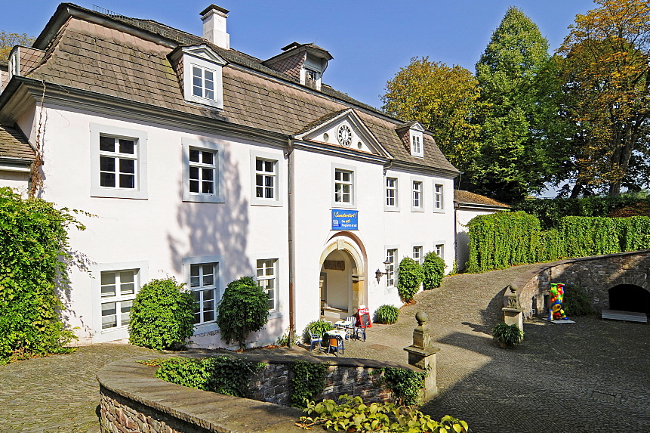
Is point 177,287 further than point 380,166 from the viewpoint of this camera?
No

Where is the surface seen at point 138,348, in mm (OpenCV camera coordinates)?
(-4320, 3064, 9440)

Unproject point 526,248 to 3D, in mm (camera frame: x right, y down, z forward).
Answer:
(12133, 1966, 24804)

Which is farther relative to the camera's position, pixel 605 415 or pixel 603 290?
pixel 603 290

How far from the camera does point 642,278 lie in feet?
61.5

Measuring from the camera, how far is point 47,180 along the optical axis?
8.91m

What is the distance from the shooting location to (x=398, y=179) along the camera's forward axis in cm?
1950

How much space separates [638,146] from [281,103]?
26.7 metres

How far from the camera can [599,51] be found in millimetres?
25749

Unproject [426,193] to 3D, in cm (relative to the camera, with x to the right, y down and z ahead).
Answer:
(520, -119, 2122)

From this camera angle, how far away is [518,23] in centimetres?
3469

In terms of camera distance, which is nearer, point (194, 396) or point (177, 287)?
point (194, 396)

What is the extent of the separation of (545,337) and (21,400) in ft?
49.7

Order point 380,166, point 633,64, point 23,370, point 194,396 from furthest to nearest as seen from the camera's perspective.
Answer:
1. point 633,64
2. point 380,166
3. point 23,370
4. point 194,396

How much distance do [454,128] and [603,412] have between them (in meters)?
26.1

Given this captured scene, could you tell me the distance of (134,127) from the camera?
33.7 feet

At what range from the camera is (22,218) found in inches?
307

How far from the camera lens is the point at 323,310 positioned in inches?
682

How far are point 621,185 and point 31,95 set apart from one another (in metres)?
34.9

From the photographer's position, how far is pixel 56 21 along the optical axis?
10677mm

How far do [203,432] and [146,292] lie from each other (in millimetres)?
7465

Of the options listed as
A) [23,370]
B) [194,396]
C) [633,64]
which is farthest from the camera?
[633,64]

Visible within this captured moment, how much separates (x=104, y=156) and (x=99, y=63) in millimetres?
2334
